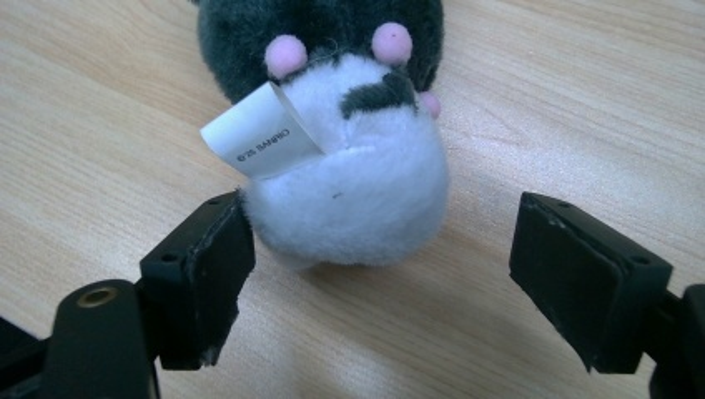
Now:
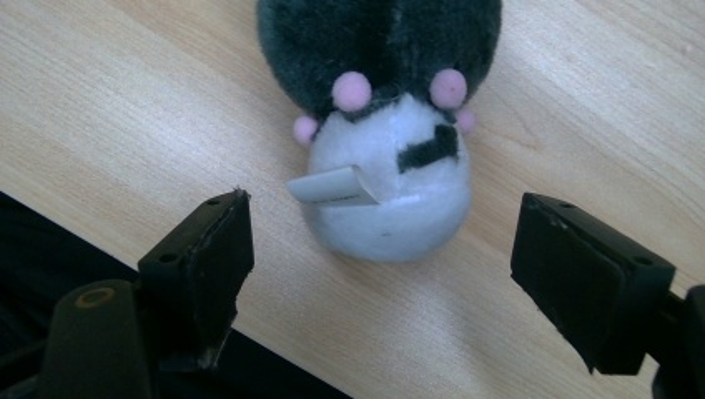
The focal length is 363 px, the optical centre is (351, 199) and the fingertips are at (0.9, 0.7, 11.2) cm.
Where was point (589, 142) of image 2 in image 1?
[578, 128]
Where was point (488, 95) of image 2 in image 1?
[455, 99]
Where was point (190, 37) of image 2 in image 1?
[151, 91]
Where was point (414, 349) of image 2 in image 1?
out of view
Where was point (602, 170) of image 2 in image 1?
[605, 156]
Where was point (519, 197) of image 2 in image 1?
[519, 199]
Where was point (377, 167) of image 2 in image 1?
[315, 114]
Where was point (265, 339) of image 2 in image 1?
out of view
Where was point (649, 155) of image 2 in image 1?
[652, 133]
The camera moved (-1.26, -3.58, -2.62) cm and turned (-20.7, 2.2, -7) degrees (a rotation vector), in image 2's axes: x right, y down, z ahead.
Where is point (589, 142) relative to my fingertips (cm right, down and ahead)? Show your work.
Match in image 1: (578, 128)
Lens distortion: small
Corrected for the turn = (578, 128) rotated by (20.7, -2.2, 7) degrees = (604, 12)
Parallax in y = 12 - 142 = -130 px
Pixels from centre = 12 - 199 = -187 px
Depth = (focal length × move down - pixels from centre × move ahead) / parallax = (363 × (-3.58) - (-187) × (-2.62)) / (-130) = (-1299.54 - 489.94) / (-130) = -1789.48 / (-130) = 13.8 cm
Right of the camera = (x - centre x) × depth / focal length = (589 - 351) × 13.8 / 363 = 9.0 cm
Down from the camera = (y - centre y) × depth / focal length = (142 - 199) × 13.8 / 363 = -2.2 cm
Offset = (right, down, depth) - fingertips = (9.0, -2.2, 13.8) - (0.9, 0.7, 11.2) = (8.1, -2.9, 2.6) cm
Between the fingers? no
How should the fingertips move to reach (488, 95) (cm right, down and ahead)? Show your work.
Match in image 1: (455, 99)
Lens distortion: small
Corrected for the turn = (455, 99) rotated by (20.7, -2.2, 7) degrees = (480, -46)
Parallax in y = -46 - 95 = -141 px
Pixels from centre = -46 - 199 = -245 px
Depth = (focal length × move down - pixels from centre × move ahead) / parallax = (363 × (-3.58) - (-245) × (-2.62)) / (-141) = (-1299.54 - 641.9) / (-141) = -1941.44 / (-141) = 13.8 cm
Right of the camera = (x - centre x) × depth / focal length = (488 - 351) × 13.8 / 363 = 5.2 cm
Down from the camera = (y - centre y) × depth / focal length = (95 - 199) × 13.8 / 363 = -4.0 cm
Offset = (right, down, depth) - fingertips = (5.2, -4.0, 13.8) - (0.9, 0.7, 11.2) = (4.3, -4.7, 2.6) cm
Between the fingers? no
